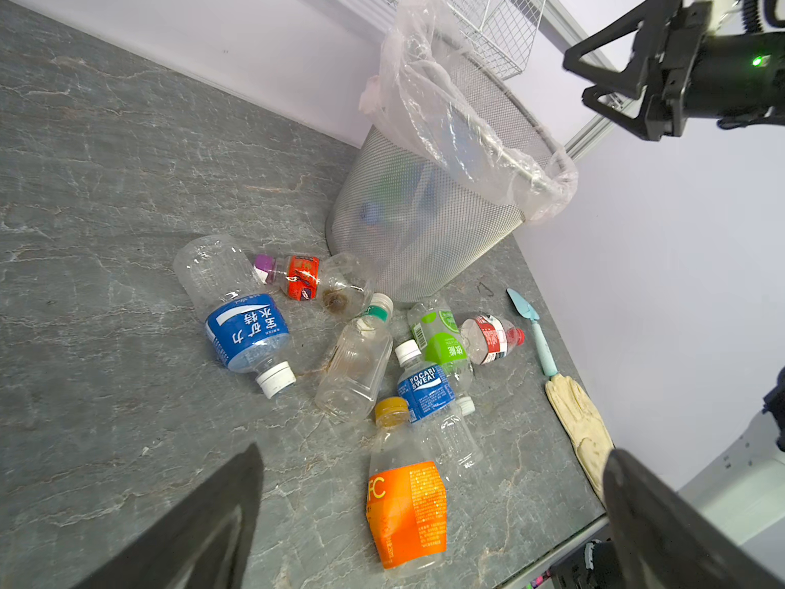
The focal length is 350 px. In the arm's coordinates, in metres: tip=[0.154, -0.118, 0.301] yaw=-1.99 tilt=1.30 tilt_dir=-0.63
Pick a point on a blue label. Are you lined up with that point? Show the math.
Blue label: pixel (425, 389)
Spot straight below the gripper: (188, 579)
Offset right in the image ≈ 0.184 m
Offset up in the image ≈ 0.176 m
Image right, in the arm's axes = (cos(yaw), sin(yaw)) = (cos(-1.99), sin(-1.99)) = (-0.407, -0.913)
Image up, in the arm's axes = (-sin(yaw), cos(yaw)) = (0.913, -0.407)
Move = offset right × image right + offset up × image up = 0.184 × (-0.407, -0.913) + 0.176 × (0.913, -0.407) = (0.086, -0.240) m
Goal = tip + move = (0.154, -0.118) + (0.086, -0.240) = (0.240, -0.358) m
Distance to move = √(0.086² + (-0.240)²) = 0.255 m
Lined up (within 0.02 m)? 0.255 ≥ 0.02, so no
